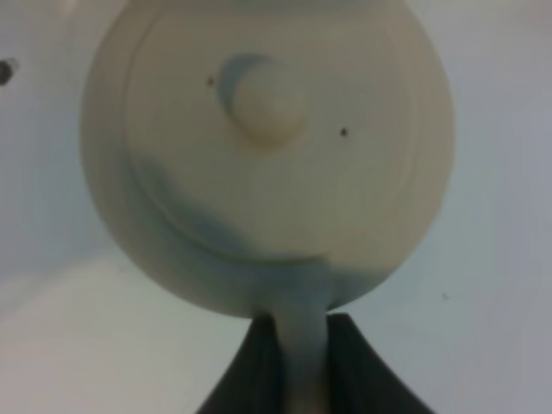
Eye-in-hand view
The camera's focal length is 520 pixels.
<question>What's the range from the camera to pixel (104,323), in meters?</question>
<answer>0.262 meters.</answer>
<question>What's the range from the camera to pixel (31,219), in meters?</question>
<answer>0.204 meters.</answer>
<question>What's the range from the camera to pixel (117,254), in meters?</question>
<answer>0.248 meters.</answer>
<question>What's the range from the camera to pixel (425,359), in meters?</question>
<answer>0.358 meters.</answer>
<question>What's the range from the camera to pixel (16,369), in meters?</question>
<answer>0.229 meters.</answer>
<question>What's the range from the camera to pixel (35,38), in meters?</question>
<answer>0.176 meters.</answer>
